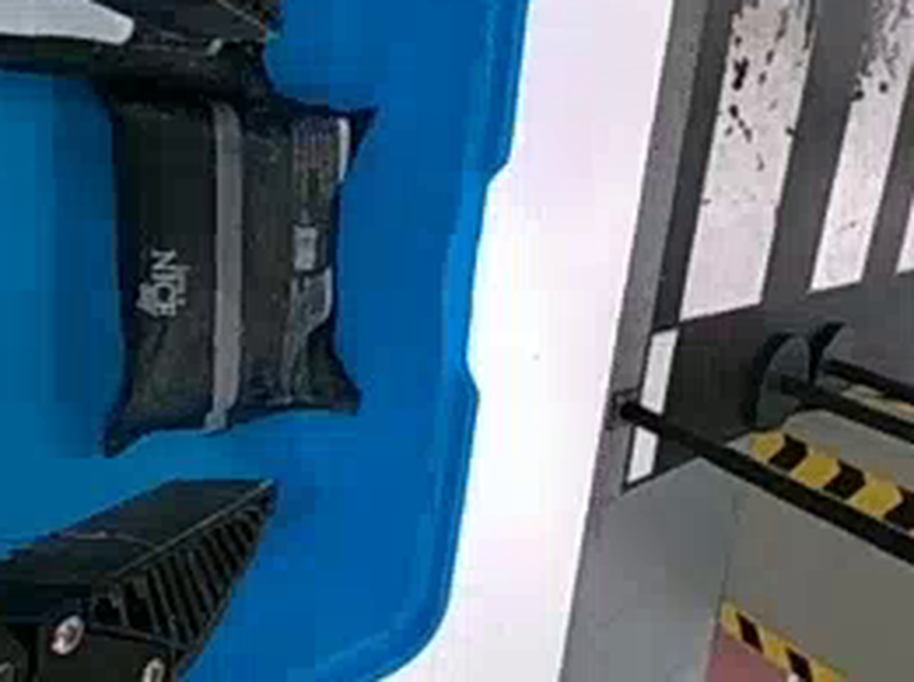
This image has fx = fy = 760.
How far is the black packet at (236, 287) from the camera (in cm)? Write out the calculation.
Real span ~ 11.0 cm
Opposite edges: (236, 103), (236, 421)
Span in pixels = 421 - 103 = 318 px
Depth = focal length * real span / span in pixels = 760 * 11.0 / 318 = 26.3 cm
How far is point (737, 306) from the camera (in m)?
2.147
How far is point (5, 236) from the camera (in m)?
0.233
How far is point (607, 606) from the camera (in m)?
2.070
